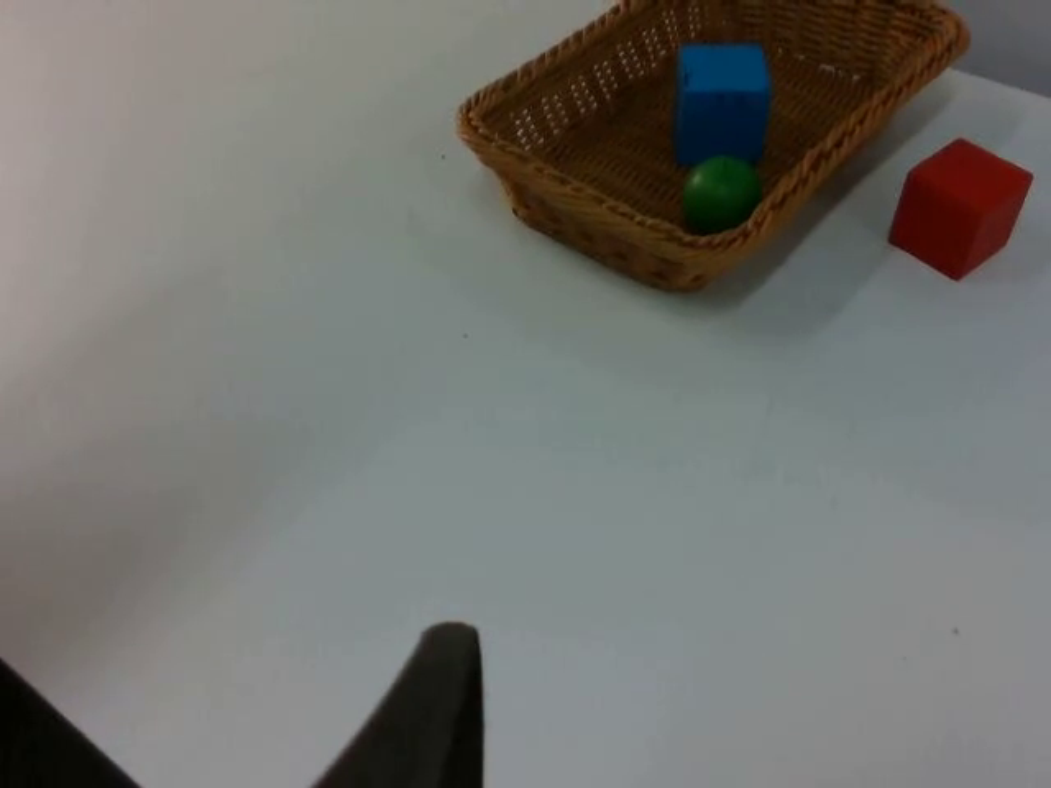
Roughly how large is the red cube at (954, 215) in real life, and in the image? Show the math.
Real size: about 6.7 cm
Endpoints: (929, 263), (988, 151)
Size in pixels = sqrt((988 - 929)^2 + (263 - 151)^2) = 127 px
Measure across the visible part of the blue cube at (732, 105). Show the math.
Real size: about 5.3 cm
Endpoints: (675, 105), (769, 105)
Size in pixels = 769 - 675 = 94 px
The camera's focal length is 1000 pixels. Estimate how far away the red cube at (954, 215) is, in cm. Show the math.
Distance = focal length * real size / size in pixels = 1000 * 6.7 / 127 = 52.8 cm
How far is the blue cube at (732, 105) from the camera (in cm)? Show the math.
Distance = focal length * real size / size in pixels = 1000 * 5.3 / 94 = 56.4 cm
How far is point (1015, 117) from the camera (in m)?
0.66
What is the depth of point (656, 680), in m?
0.41
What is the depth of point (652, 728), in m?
0.40
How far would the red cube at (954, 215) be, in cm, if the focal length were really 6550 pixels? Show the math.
Distance = focal length * real size / size in pixels = 6550 * 6.7 / 127 = 345.6 cm
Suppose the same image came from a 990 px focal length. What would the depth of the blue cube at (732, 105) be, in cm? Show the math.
Distance = focal length * real size / size in pixels = 990 * 5.3 / 94 = 55.8 cm
